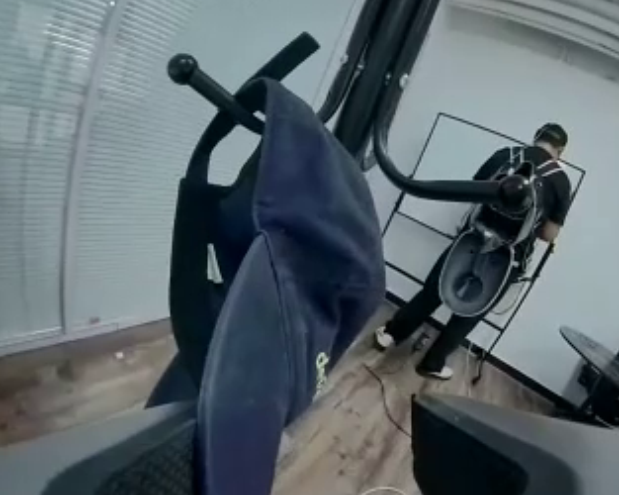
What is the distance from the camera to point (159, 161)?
1.034 meters

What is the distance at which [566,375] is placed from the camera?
170.9 centimetres

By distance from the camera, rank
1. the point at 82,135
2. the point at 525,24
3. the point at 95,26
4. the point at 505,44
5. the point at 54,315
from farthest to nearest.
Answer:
the point at 505,44 > the point at 525,24 > the point at 54,315 > the point at 82,135 > the point at 95,26

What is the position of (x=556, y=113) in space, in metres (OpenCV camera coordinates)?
(1.816, -1.001, 1.711)

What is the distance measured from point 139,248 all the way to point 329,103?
3.854 ft

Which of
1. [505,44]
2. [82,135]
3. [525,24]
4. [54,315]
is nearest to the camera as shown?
[82,135]

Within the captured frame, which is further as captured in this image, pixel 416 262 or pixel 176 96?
pixel 416 262

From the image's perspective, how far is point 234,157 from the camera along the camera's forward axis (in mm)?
1285

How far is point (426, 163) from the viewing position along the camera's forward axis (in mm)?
2224

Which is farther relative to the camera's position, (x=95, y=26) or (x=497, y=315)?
(x=497, y=315)

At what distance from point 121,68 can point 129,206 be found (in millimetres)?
489

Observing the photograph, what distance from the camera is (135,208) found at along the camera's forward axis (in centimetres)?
104.5

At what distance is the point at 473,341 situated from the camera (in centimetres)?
210.7

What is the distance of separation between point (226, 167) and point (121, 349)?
923mm

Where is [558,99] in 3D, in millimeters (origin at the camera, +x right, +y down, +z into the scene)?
(1840, -1110, 1689)

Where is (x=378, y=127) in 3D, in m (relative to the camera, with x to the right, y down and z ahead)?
(0.050, -0.088, 0.205)

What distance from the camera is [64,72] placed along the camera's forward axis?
25.20 inches

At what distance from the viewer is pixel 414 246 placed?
2.407m

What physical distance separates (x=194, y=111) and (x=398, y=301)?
7.150 feet

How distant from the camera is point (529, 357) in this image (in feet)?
6.145

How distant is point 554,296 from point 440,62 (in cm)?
203.4

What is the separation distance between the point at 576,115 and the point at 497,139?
0.652 m
